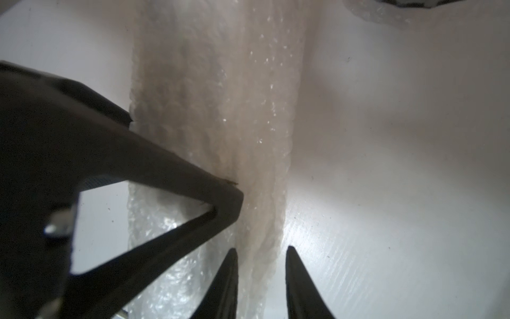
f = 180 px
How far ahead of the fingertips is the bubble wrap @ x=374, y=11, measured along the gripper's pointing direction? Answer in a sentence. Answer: The remaining forward travel before the fingers are even with the bubble wrap @ x=374, y=11 is 0.113 metres.
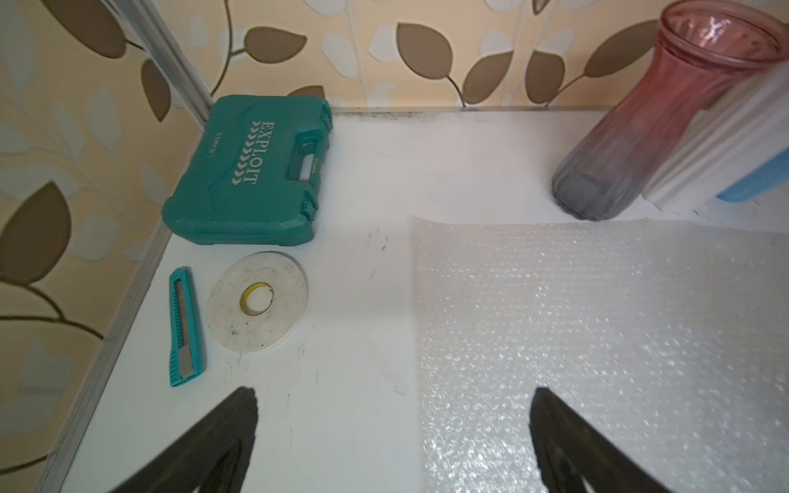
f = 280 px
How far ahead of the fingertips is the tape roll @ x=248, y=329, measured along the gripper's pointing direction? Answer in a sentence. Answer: The remaining forward travel before the fingers are even with the tape roll @ x=248, y=329 is 0.191 metres.
